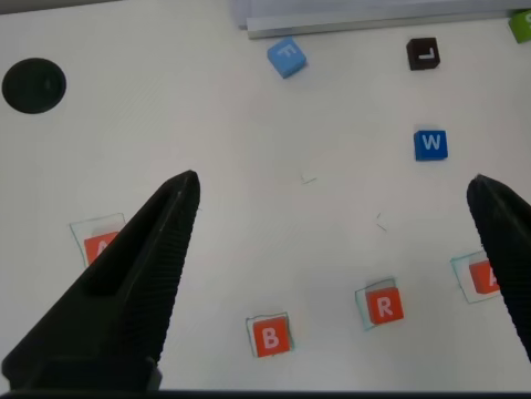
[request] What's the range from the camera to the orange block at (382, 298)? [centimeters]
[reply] Approximately 34.0 centimeters.
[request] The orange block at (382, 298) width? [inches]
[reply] Approximately 1.2 inches.
